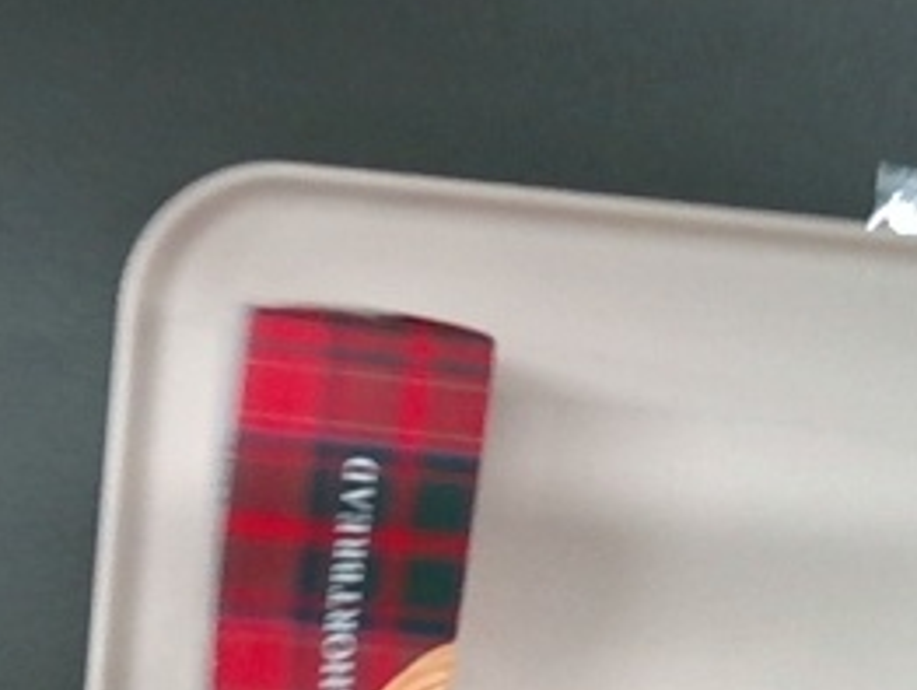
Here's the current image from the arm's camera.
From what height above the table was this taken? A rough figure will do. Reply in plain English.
It's 0.31 m up.
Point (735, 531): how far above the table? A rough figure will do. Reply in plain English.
Its height is 0.00 m.
